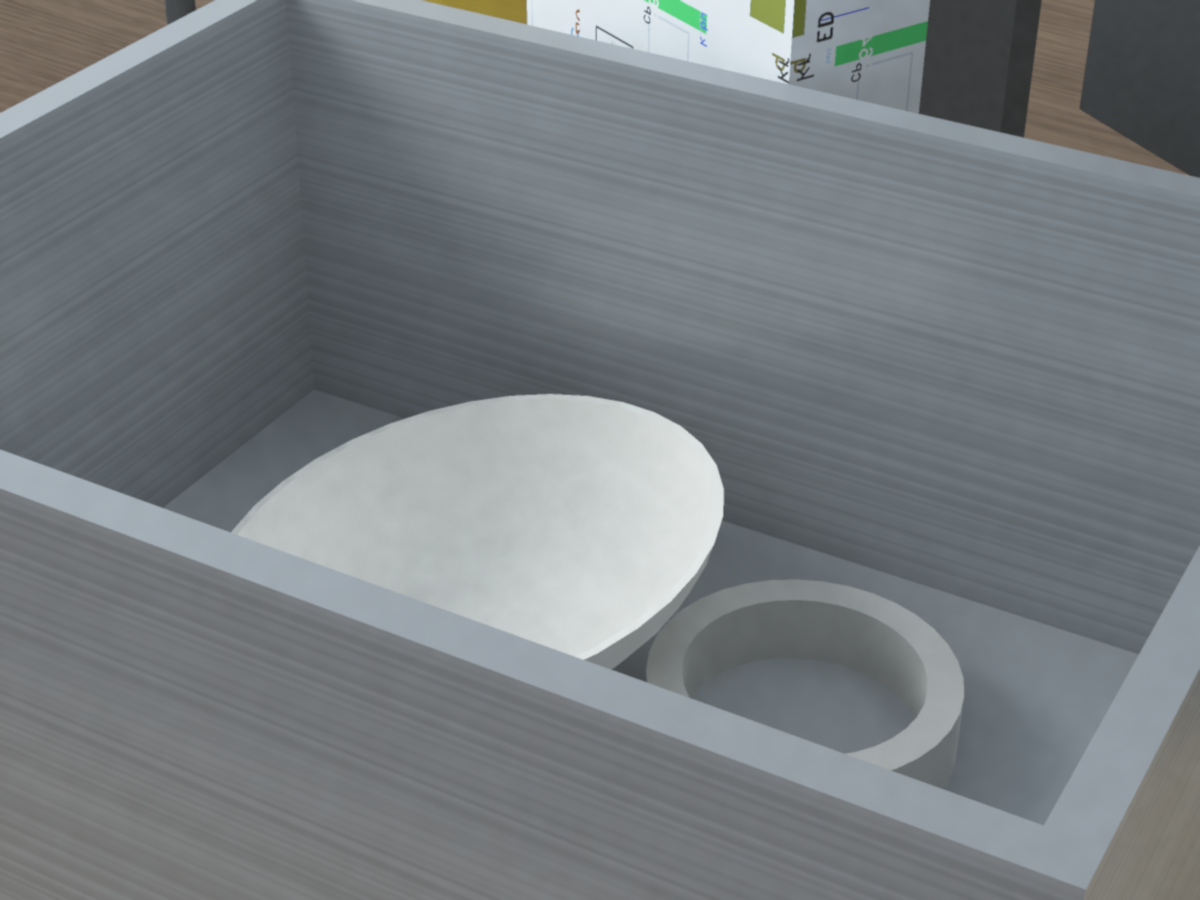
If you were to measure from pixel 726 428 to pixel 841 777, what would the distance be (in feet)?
1.14

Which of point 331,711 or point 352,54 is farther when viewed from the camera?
point 352,54

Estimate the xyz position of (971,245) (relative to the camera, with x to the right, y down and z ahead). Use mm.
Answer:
(116, -64, 675)

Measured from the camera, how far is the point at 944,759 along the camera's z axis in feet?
2.15

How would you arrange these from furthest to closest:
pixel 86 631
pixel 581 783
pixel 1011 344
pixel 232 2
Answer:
pixel 232 2 → pixel 1011 344 → pixel 86 631 → pixel 581 783

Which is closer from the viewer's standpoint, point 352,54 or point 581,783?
point 581,783

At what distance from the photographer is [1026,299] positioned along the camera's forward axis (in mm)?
675

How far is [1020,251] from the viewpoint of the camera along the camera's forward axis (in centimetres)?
66.8

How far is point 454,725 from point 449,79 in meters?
0.34

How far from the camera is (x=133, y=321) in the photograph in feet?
2.42

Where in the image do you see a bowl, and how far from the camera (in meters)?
(514, 517), 0.753 meters

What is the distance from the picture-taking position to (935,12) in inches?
78.00

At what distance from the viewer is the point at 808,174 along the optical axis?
2.271ft

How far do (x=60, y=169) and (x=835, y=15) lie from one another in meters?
0.25

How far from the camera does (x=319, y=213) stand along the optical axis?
806 mm

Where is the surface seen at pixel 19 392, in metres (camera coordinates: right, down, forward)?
(-0.186, -0.018, 0.695)

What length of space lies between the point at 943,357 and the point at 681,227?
99mm

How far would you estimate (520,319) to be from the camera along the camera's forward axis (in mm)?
782
